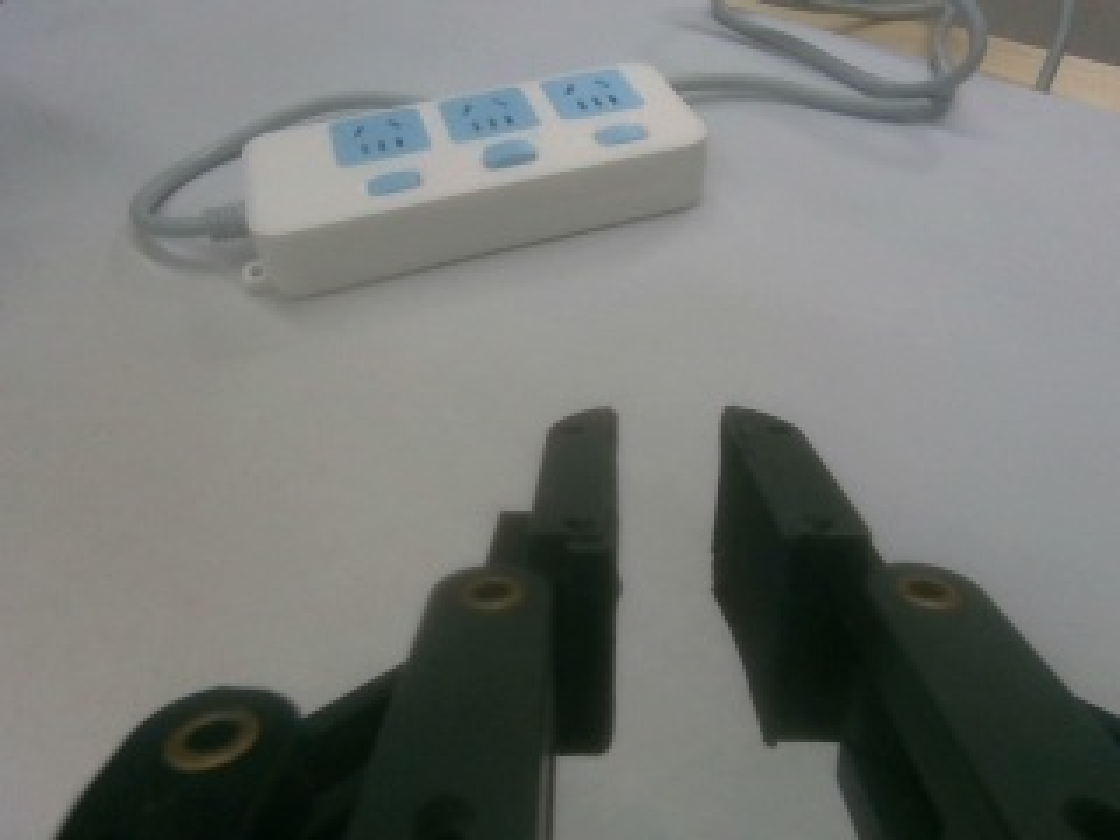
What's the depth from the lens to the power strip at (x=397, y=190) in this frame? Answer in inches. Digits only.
10.2

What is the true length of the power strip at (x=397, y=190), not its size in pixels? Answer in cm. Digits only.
16.1

